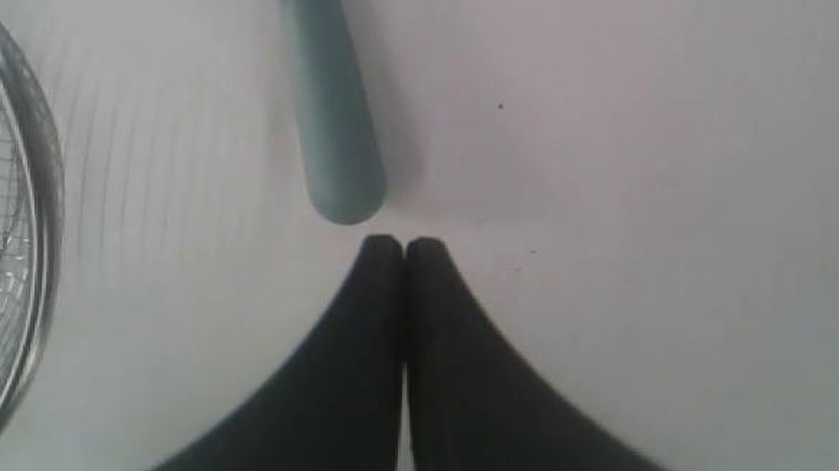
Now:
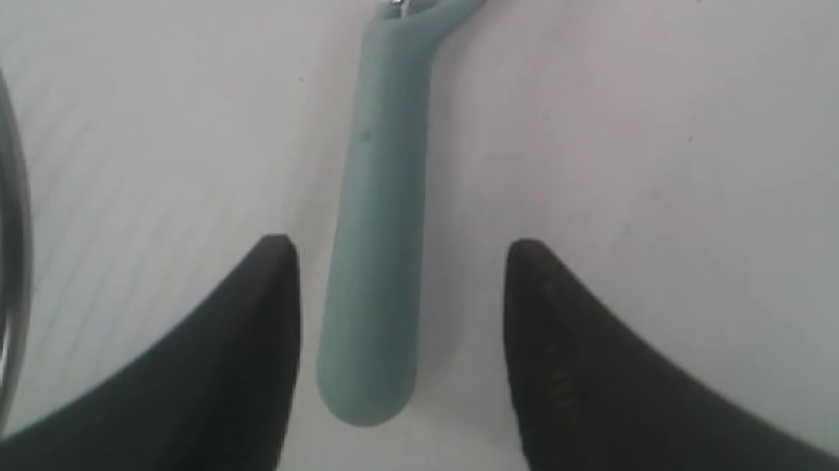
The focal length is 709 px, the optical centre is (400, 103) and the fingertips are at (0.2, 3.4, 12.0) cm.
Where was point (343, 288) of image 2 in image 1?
[306, 123]
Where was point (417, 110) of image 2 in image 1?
out of view
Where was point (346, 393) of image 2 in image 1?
[332, 201]
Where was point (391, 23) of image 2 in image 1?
out of view
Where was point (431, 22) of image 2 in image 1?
out of view
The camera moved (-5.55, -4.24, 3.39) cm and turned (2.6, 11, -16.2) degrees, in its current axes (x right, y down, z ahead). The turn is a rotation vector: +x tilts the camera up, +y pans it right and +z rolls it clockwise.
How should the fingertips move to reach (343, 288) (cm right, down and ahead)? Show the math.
Match in image 1: (306, 123)
Lens distortion: small
With the camera's turn undone = (306, 123) rotated by (-2.6, -11, 16.2) degrees = (157, 108)
Shift in x = 157 - 343 = -186 px
Pixels from centre = 157 - 400 = -243 px
Depth = (focal length × move right - pixels from centre × move ahead) / shift = (709 × (-5.55) - (-243) × 3.39) / (-186) = (-3934.95 - (-823.77)) / (-186) = -3111.18 / (-186) = 16.7 cm
Right of the camera = (x - centre x) × depth / focal length = (343 - 400) × 16.7 / 709 = -1.3 cm
Down from the camera = (y - centre y) × depth / focal length = (288 - 103) × 16.7 / 709 = 4.4 cm
Offset = (right, down, depth) - fingertips = (-1.3, 4.4, 16.7) - (0.2, 3.4, 12.0) = (-1.5, 1.0, 4.7) cm
Would closing now pinch that exact spot? no
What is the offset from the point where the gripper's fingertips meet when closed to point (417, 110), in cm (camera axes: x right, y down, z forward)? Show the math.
Match in image 1: out of view, so can't triangulate
Estimated depth ≈ 17.0 cm
Right of the camera = (x - centre x) × depth / focal length = (417 - 400) × 17.0 / 709 = 0.4 cm
Down from the camera = (y - centre y) × depth / focal length = (110 - 103) × 17.0 / 709 = 0.2 cm
Offset = (right, down, depth) - fingertips = (0.4, 0.2, 17.0) - (0.2, 3.4, 12.0) = (0.2, -3.2, 5.0) cm
Would closing now pinch that exact spot? no
